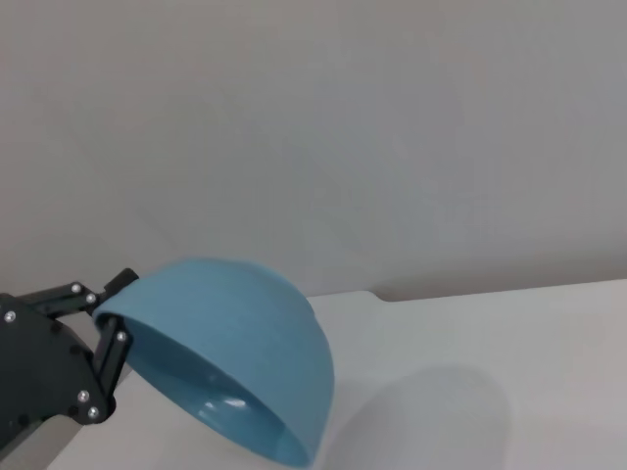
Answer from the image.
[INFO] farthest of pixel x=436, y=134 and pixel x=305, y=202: Pixel x=305, y=202
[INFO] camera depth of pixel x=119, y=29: 525 mm
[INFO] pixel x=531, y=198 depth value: 472 mm
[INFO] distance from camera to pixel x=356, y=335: 583 mm
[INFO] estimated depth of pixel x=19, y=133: 689 mm
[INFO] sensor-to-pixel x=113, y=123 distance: 612 mm
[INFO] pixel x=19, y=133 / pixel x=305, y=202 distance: 361 mm
